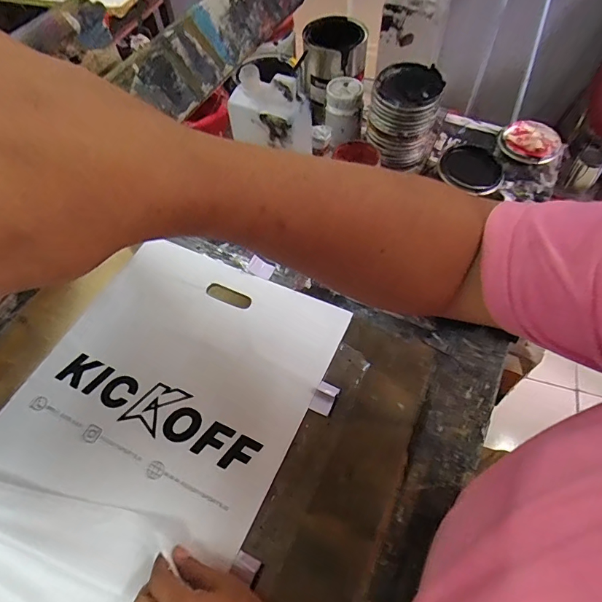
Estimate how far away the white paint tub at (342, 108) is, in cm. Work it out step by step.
Opposite edges: (337, 77), (335, 148)
True span ≈ 12.2 cm
Apparent span = sqrt((337 - 335)^2 + (148 - 77)^2) = 71 px
Focal length ≈ 420 px
Distance = focal length * true span / apparent span = 420 * 12.2 / 71 = 72.2 cm
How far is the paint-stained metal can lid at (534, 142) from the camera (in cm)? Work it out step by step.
Opposite edges: (497, 143), (562, 143)
True span ≈ 11.7 cm
Apparent span = 562 - 497 = 65 px
Distance = focal length * true span / apparent span = 420 * 11.7 / 65 = 75.6 cm
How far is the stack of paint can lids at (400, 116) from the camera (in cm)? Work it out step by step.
Opposite edges: (416, 62), (388, 168)
True span ≈ 17.7 cm
Apparent span = sqrt((416 - 388)^2 + (168 - 62)^2) = 110 px
Distance = focal length * true span / apparent span = 420 * 17.7 / 110 = 67.6 cm
